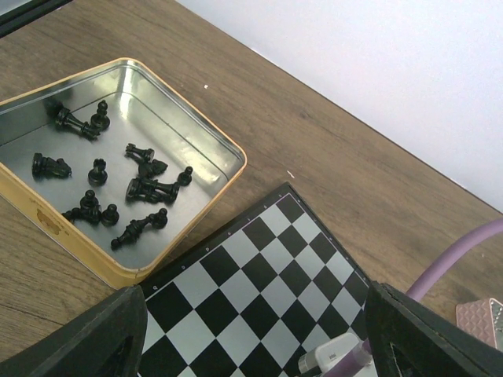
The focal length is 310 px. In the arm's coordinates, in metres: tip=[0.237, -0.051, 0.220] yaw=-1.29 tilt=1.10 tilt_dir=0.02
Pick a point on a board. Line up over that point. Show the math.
Board: at (262, 292)
Where the gripper would land: (145, 363)
Offset right in the image ≈ 0.103 m
Offset up in the image ≈ 0.069 m
Image right, in the arm's axes = (cos(yaw), sin(yaw)) = (cos(-1.29), sin(-1.29)) = (0.277, -0.961)
Image up, in the arm's axes = (-sin(yaw), cos(yaw)) = (0.961, 0.277)
Move = offset right * image right + offset up * image up = 0.103 * (0.277, -0.961) + 0.069 * (0.961, 0.277) = (0.095, -0.080) m
New position = tip + move = (0.237, -0.051) + (0.095, -0.080) = (0.332, -0.131) m
Length of the move = sqrt(0.095^2 + (-0.080)^2) = 0.124 m
Lined up to begin with (within 0.02 m)? 0.124 >= 0.02, so no
